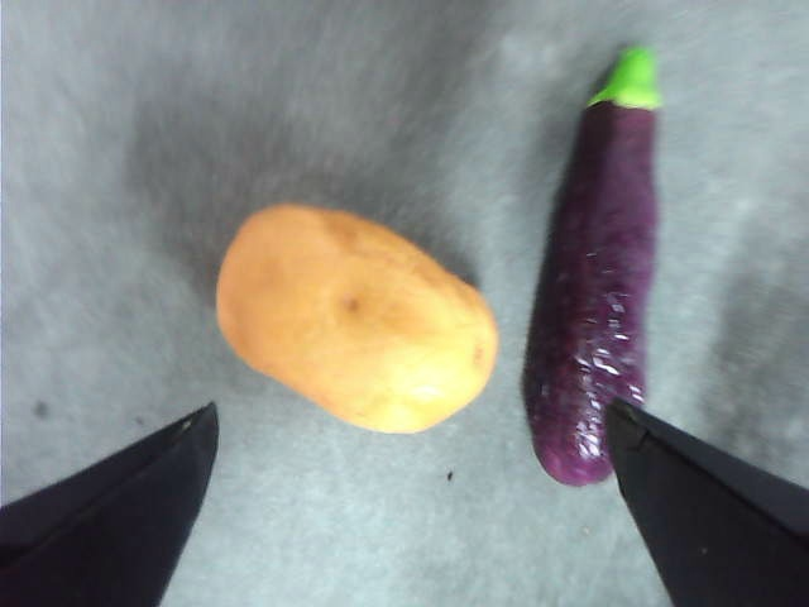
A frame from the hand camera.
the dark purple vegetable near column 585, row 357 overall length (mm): 151
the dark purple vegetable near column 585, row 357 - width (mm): 39
